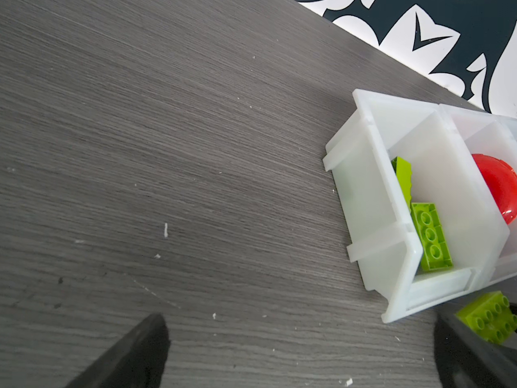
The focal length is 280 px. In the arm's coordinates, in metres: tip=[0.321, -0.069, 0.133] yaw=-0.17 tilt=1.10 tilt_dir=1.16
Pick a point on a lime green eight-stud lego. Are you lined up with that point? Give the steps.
Lime green eight-stud lego: at (487, 316)
Where the gripper would land if lowered vertically: (217, 351)
Error right in the picture: about 0.224 m
Error up in the picture: about 0.024 m
Picture right, in the arm's axes = (cos(yaw), sin(yaw)) = (cos(-0.17), sin(-0.17)) = (0.986, -0.169)
Picture up, in the arm's axes = (-sin(yaw), cos(yaw)) = (0.169, 0.986)
Move = error right * picture right + error up * picture up = 0.224 * (0.986, -0.169) + 0.024 * (0.169, 0.986) = (0.225, -0.014) m
Target = tip + move = (0.321, -0.069) + (0.225, -0.014) = (0.546, -0.083) m
Distance to move = sqrt(0.225^2 + (-0.014)^2) = 0.225 m
Lined up (within 0.02 m)? 0.225 >= 0.02, so no
